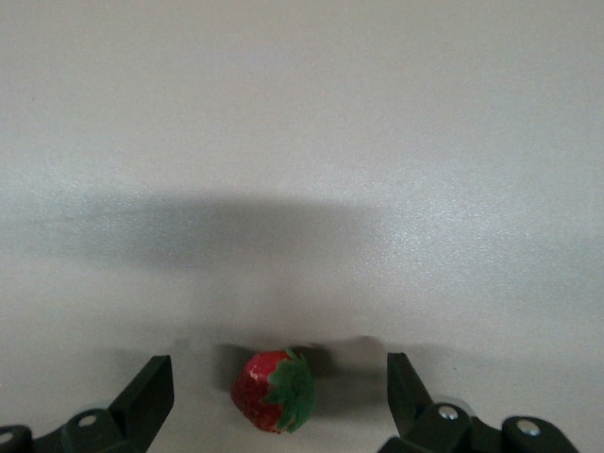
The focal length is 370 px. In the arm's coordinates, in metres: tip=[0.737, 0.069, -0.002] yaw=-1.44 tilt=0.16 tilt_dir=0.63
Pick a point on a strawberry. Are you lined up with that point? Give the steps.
Strawberry: at (276, 392)
Where the gripper would land: (280, 360)
Gap right in the picture ≈ 0.000 m
Gap up in the picture ≈ -0.005 m
Picture right, in the arm's axes = (cos(yaw), sin(yaw)) = (cos(-1.44), sin(-1.44)) = (0.130, -0.991)
Picture up, in the arm's axes = (-sin(yaw), cos(yaw)) = (0.991, 0.130)
Move = gap right × picture right + gap up × picture up = 0.000 × (0.130, -0.991) + (-0.005) × (0.991, 0.130) = (-0.005, -0.001) m
Target = tip + move = (0.737, 0.069) + (-0.005, -0.001) = (0.732, 0.068) m
Distance to move = √((-0.005)² + (-0.001)²) = 0.005 m
Lined up (within 0.02 m)? 0.005 < 0.02, so yes
